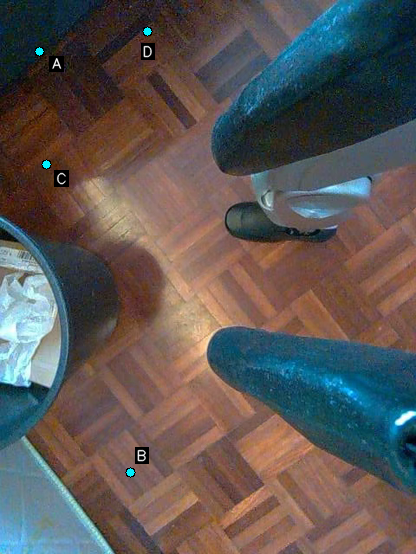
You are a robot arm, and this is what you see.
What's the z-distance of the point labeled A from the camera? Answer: 624 millimetres
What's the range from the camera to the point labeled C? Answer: 671 millimetres
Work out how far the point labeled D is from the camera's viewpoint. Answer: 648 millimetres
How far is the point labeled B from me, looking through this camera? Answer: 687 millimetres
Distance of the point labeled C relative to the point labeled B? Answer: 627 millimetres
